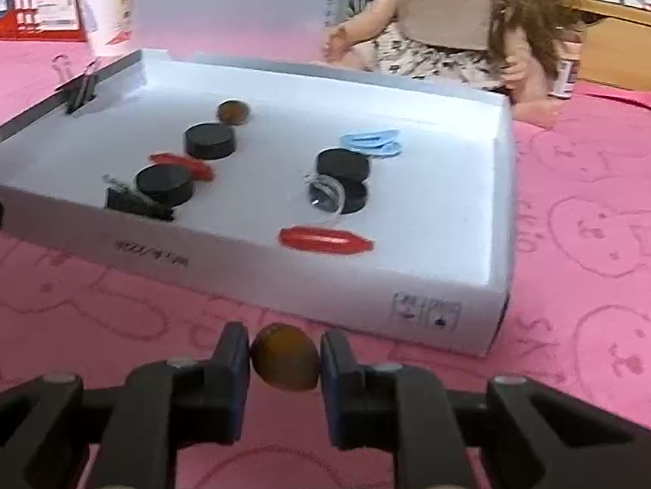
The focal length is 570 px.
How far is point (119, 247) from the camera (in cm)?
25.5
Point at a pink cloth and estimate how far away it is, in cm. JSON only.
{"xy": [631, 311], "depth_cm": 23.7}
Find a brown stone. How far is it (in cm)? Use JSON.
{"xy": [284, 358], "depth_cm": 14.3}
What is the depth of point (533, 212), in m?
0.31
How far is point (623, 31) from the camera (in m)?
0.46
